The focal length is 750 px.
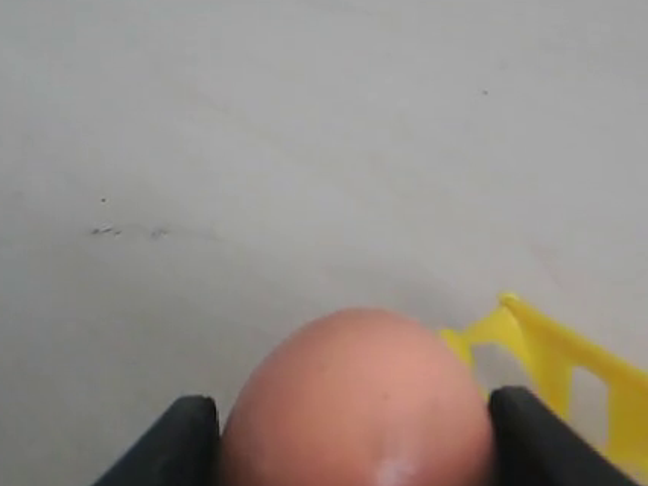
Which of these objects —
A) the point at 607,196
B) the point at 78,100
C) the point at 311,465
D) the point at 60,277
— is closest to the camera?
the point at 311,465

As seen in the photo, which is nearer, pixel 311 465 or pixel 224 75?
pixel 311 465

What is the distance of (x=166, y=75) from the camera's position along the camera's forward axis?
347 millimetres

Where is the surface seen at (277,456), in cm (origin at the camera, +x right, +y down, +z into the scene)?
(-0.6, 2.8, 9.7)

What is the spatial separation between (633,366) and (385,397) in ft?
0.37

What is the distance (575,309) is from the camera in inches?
7.96

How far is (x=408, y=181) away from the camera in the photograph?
253 millimetres

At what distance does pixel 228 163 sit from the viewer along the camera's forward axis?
291 millimetres

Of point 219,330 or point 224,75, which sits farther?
point 224,75

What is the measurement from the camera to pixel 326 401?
0.326ft

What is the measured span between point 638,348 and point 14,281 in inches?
8.67

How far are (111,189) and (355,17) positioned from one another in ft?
0.42

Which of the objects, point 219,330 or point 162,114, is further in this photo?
point 162,114

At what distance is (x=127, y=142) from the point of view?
323mm

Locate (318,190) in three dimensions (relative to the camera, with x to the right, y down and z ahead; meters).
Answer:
(-0.002, -0.019, 0.265)

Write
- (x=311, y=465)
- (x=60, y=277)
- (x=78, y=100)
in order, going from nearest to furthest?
(x=311, y=465), (x=60, y=277), (x=78, y=100)

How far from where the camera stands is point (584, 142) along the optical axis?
23.8 centimetres

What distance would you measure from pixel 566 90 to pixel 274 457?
19.8 cm

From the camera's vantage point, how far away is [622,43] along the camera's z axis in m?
0.26

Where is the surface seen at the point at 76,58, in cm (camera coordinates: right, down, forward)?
(-12.5, -9.4, 38.5)

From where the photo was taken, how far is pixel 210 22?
364mm

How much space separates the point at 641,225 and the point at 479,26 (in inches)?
4.63

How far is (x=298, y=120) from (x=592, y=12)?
0.382 ft
